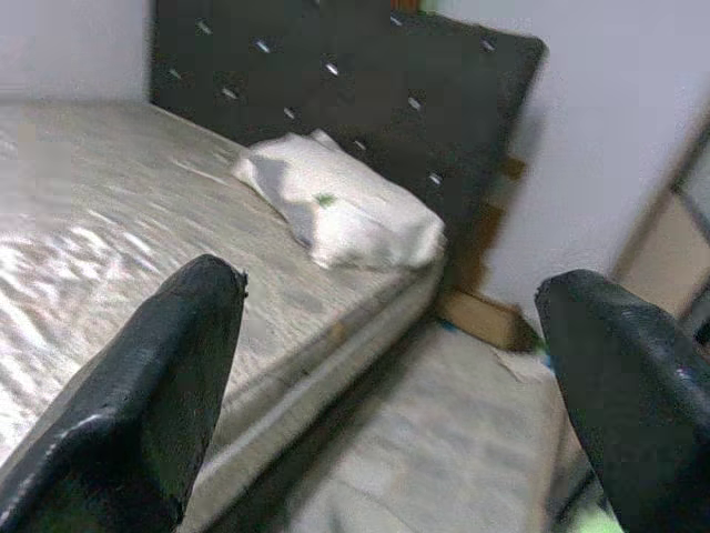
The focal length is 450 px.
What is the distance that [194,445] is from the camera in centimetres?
7.6

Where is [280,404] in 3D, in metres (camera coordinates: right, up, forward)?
(-0.115, -0.219, 0.690)

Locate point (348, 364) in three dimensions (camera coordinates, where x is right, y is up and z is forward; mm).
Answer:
(-13, -204, 888)

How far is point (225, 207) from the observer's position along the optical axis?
1109 millimetres

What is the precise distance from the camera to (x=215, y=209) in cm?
107.9

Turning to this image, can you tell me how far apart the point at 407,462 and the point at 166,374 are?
3.558 ft

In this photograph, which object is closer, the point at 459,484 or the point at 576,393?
the point at 576,393

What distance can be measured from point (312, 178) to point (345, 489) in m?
0.700

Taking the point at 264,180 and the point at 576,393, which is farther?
the point at 264,180

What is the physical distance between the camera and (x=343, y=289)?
0.916 meters

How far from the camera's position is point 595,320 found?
7.9cm

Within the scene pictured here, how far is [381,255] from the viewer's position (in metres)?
1.020

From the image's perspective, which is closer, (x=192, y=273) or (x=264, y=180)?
(x=192, y=273)

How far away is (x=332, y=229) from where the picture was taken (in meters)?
0.987

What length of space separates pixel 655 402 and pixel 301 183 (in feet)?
3.497

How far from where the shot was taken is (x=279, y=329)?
750mm

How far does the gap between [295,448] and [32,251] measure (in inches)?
22.21

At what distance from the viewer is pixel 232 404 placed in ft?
1.961

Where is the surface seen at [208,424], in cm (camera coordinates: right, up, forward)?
(-2.7, -3.0, 8.4)

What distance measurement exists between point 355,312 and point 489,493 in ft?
1.780

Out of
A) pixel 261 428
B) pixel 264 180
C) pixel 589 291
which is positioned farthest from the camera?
pixel 264 180

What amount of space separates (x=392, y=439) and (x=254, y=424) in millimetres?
540

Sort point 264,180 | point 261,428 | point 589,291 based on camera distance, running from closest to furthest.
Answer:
point 589,291, point 261,428, point 264,180
